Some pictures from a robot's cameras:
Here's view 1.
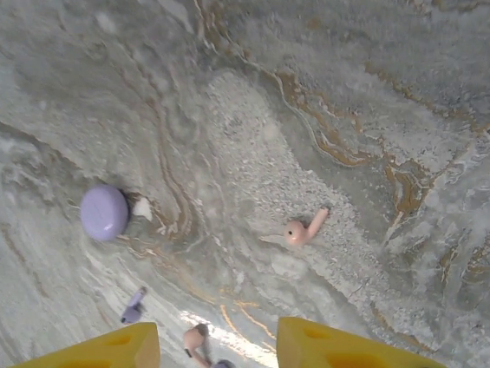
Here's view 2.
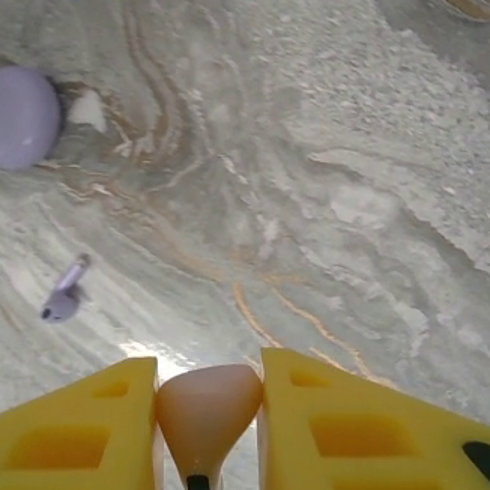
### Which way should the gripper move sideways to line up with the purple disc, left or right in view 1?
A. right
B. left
B

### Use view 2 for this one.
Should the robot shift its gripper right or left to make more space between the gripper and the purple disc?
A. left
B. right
B

